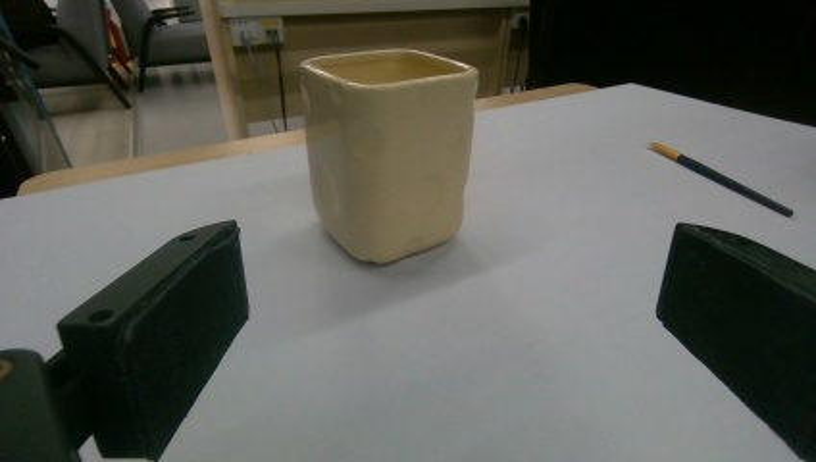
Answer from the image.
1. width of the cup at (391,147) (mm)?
Something like 98 millimetres.
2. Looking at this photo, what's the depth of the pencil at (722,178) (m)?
It's roughly 0.359 metres from the lens.
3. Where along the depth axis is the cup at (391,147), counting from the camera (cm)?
The cup at (391,147) sits about 21.2 centimetres away.
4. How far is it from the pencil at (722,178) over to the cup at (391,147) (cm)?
About 31.9 centimetres, straight-line.
